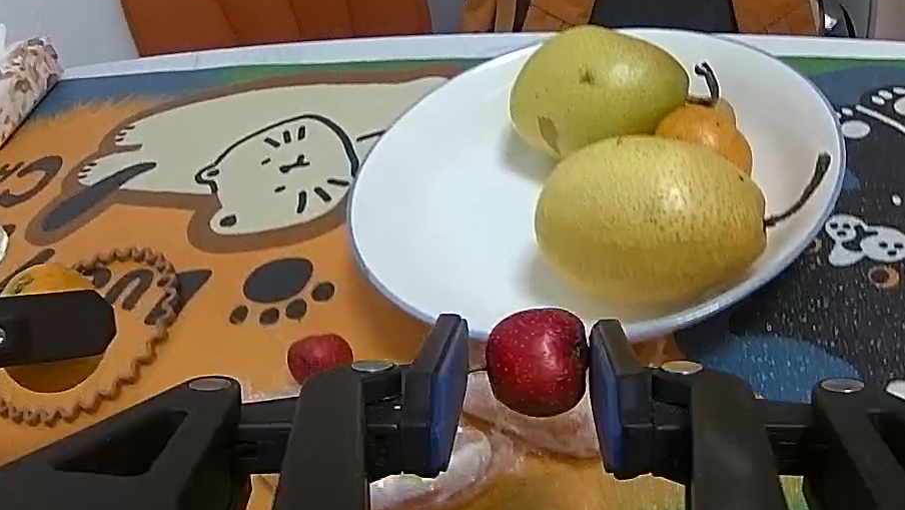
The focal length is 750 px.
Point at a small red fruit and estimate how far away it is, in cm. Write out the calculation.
Position in the image: (538, 361)
Edge pixels: (531, 309), (542, 418)
Apparent size = √((542 − 531)² + (418 − 309)²) = 110 px
True size ≈ 1.9 cm
Depth = focal length × true size ÷ apparent size = 750 × 1.9 ÷ 110 = 13.0 cm
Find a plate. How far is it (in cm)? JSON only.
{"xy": [412, 135], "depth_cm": 35.8}
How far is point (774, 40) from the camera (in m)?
0.431
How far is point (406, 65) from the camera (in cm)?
50.2
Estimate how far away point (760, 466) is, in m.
0.072
